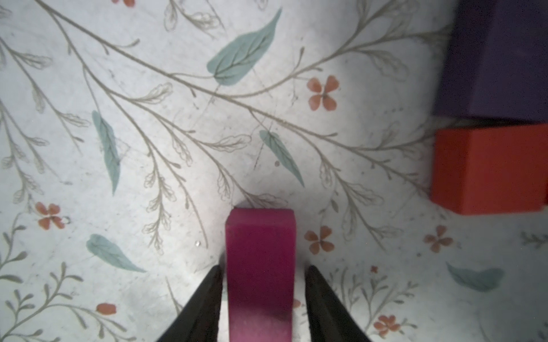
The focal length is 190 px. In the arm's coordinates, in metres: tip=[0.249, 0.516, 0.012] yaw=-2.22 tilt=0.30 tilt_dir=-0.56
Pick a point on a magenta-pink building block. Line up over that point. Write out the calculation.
Magenta-pink building block: at (260, 251)
Spot straight below the gripper: (266, 276)
Offset right in the picture: about -0.002 m
Offset up in the picture: about 0.022 m
Picture right, in the arm's axes = (cos(yaw), sin(yaw)) = (cos(-2.22), sin(-2.22)) = (-0.605, -0.797)
Picture up, in the arm's axes = (-sin(yaw), cos(yaw)) = (0.797, -0.605)
Move = offset right * picture right + offset up * picture up = -0.002 * (-0.605, -0.797) + 0.022 * (0.797, -0.605) = (0.019, -0.012) m
New position = tip + move = (0.249, 0.516) + (0.019, -0.012) = (0.268, 0.504) m
Distance to move = sqrt(0.019^2 + (-0.012)^2) = 0.022 m
Lined up already (within 0.02 m)? 0.022 >= 0.02, so no
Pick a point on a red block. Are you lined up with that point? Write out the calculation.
Red block: at (489, 168)
Spot straight below the gripper: (266, 276)
Offset right in the picture: about 0.077 m
Offset up in the picture: about 0.054 m
Picture right, in the arm's axes = (cos(yaw), sin(yaw)) = (cos(-2.22), sin(-2.22)) = (-0.605, -0.797)
Picture up, in the arm's axes = (-sin(yaw), cos(yaw)) = (0.797, -0.605)
Move = offset right * picture right + offset up * picture up = 0.077 * (-0.605, -0.797) + 0.054 * (0.797, -0.605) = (-0.004, -0.094) m
New position = tip + move = (0.249, 0.516) + (-0.004, -0.094) = (0.245, 0.422) m
Distance to move = sqrt((-0.004)^2 + (-0.094)^2) = 0.094 m
Lined up (within 0.02 m)? 0.094 >= 0.02, so no
